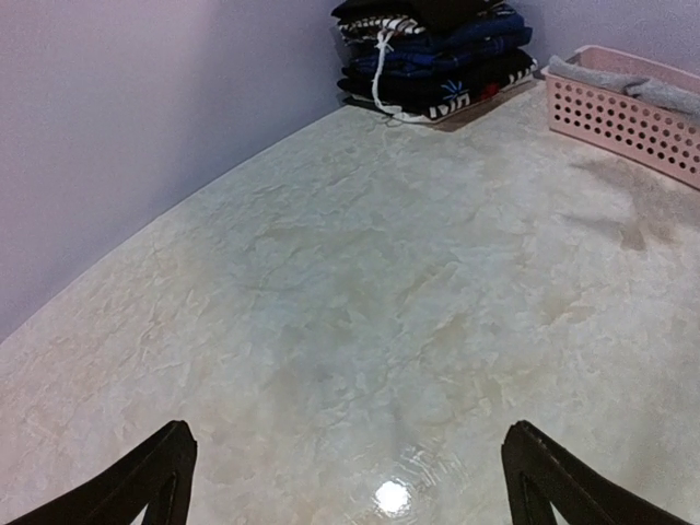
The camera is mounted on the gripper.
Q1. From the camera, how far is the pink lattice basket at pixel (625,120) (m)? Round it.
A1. 0.33 metres

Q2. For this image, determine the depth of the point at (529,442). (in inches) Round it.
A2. 3 inches

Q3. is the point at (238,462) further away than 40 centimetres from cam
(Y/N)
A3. N

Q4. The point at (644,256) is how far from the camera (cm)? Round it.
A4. 27 centimetres

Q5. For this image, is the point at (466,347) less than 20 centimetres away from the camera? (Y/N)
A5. N

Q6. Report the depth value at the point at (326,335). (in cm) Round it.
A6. 30 centimetres

